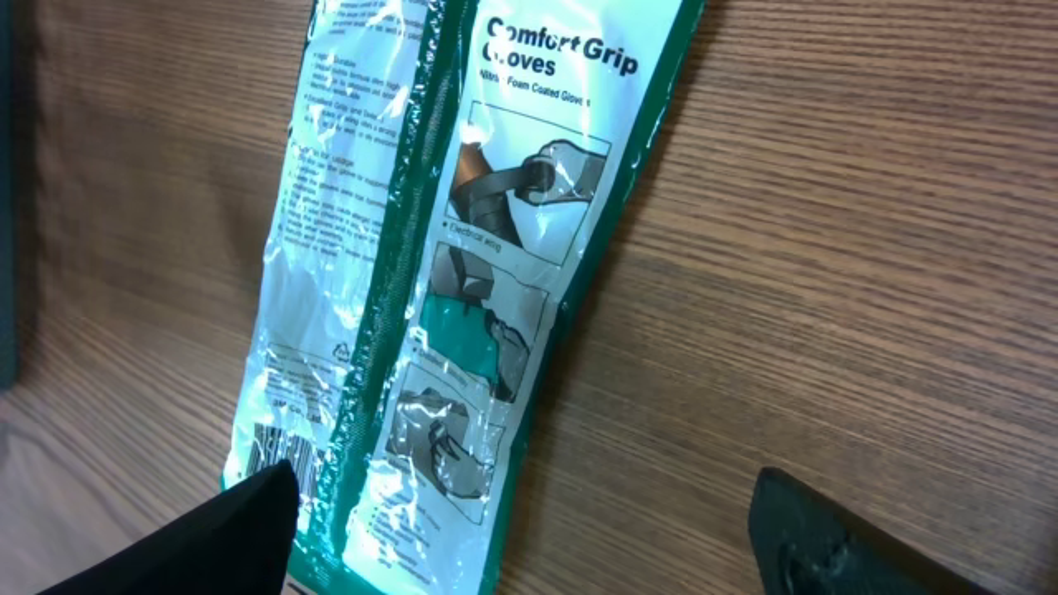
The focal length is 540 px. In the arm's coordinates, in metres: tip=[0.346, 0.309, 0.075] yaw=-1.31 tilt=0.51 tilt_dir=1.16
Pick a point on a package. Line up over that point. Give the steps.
Package: pixel (480, 104)
Spot straight below the gripper: (631, 377)
Error right in the image ≈ -0.046 m
Error up in the image ≈ 0.086 m
Image right, in the arm's axes = (cos(yaw), sin(yaw)) = (cos(-1.31), sin(-1.31)) = (0.258, -0.966)
Image up, in the arm's axes = (-sin(yaw), cos(yaw)) = (0.966, 0.258)
Move = error right · image right + error up · image up = -0.046 · (0.258, -0.966) + 0.086 · (0.966, 0.258) = (0.071, 0.067) m
Target = tip + move = (0.346, 0.309) + (0.071, 0.067) = (0.417, 0.376) m
Distance to move = √(0.071² + 0.067²) = 0.098 m
Lined up before moving (within 0.02 m)? 0.098 ≥ 0.02, so no
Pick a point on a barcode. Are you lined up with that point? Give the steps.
Barcode: pixel (276, 447)
Spot straight below the gripper: (631, 377)
Error right in the image ≈ -0.145 m
Error up in the image ≈ -0.043 m
Image right, in the arm's axes = (cos(yaw), sin(yaw)) = (cos(-1.31), sin(-1.31)) = (0.258, -0.966)
Image up, in the arm's axes = (-sin(yaw), cos(yaw)) = (0.966, 0.258)
Move = error right · image right + error up · image up = -0.145 · (0.258, -0.966) + (-0.043) · (0.966, 0.258) = (-0.079, 0.129) m
Target = tip + move = (0.346, 0.309) + (-0.079, 0.129) = (0.267, 0.438) m
Distance to move = √((-0.079)² + 0.129²) = 0.151 m
Lined up (within 0.02 m)? 0.151 ≥ 0.02, so no
